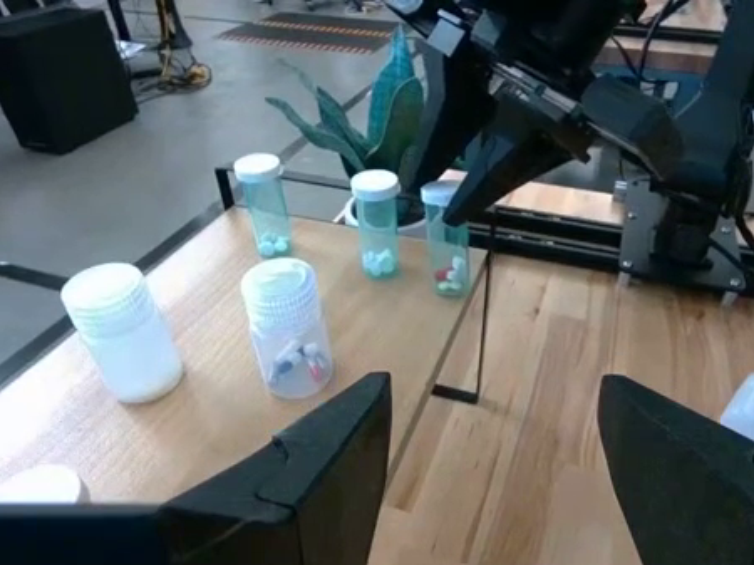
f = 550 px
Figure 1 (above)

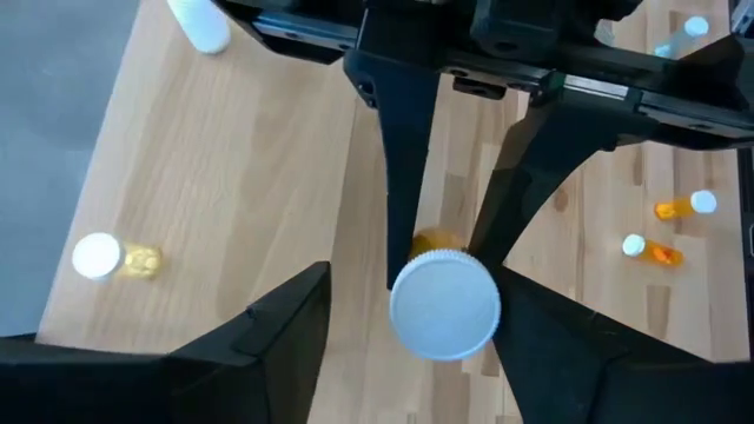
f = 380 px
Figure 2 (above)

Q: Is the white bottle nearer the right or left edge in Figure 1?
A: left
